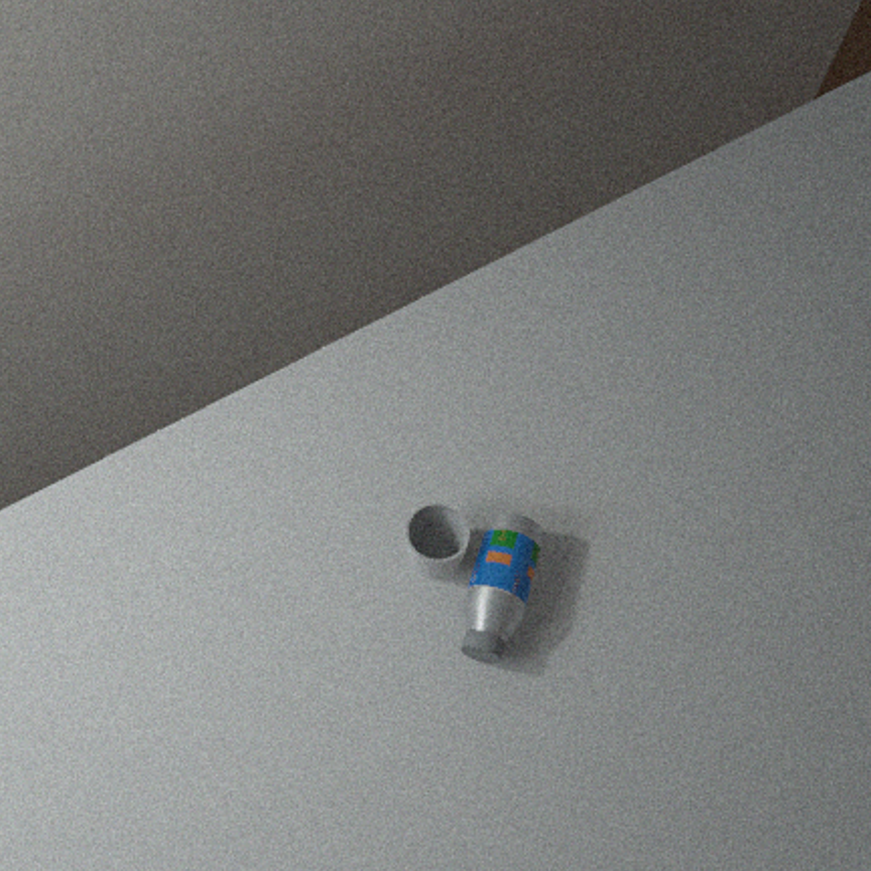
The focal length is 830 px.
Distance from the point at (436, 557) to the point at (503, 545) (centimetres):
6
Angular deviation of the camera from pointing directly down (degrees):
31
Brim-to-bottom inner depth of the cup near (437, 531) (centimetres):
5
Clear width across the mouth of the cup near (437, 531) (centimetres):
4
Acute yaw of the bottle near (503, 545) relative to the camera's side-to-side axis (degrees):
73
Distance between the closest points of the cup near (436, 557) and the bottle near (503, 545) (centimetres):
1
